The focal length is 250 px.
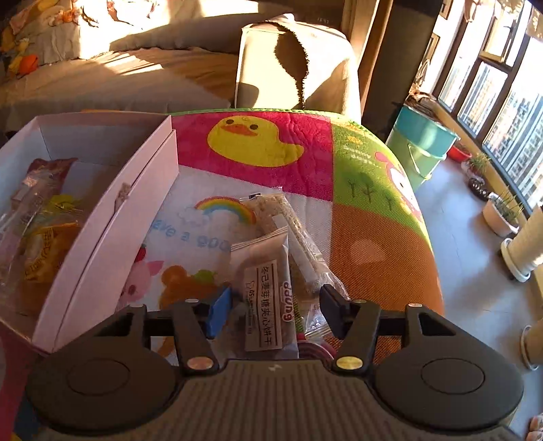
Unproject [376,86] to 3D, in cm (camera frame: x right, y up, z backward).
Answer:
(44.4, 62.1, -91.6)

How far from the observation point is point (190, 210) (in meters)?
0.213

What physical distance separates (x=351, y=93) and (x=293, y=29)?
0.191 metres

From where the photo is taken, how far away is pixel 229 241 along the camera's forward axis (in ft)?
0.657

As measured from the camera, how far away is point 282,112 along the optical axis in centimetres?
37.4

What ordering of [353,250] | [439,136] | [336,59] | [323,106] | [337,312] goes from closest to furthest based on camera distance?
1. [337,312]
2. [353,250]
3. [336,59]
4. [323,106]
5. [439,136]

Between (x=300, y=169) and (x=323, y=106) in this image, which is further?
(x=323, y=106)

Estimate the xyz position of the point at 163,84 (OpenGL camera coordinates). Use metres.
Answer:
(-0.315, 0.405, -0.580)

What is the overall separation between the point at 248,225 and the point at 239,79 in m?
0.461

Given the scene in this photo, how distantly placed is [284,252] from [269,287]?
0.028m

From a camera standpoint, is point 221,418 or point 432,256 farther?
point 432,256

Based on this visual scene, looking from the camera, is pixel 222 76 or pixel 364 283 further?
pixel 222 76

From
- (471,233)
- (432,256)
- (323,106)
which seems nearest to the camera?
(432,256)

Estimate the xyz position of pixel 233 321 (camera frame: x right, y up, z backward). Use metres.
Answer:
(-0.027, -0.060, -0.156)

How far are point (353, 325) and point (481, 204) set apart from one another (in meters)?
2.123

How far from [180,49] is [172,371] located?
4.213 feet

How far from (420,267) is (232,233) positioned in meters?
0.186

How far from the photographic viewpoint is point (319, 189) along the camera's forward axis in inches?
10.17

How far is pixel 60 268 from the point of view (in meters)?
0.090

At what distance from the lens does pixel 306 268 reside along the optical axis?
0.168 meters

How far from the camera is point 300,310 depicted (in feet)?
0.526

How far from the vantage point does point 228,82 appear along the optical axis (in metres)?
0.637

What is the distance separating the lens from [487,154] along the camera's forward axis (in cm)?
174.6
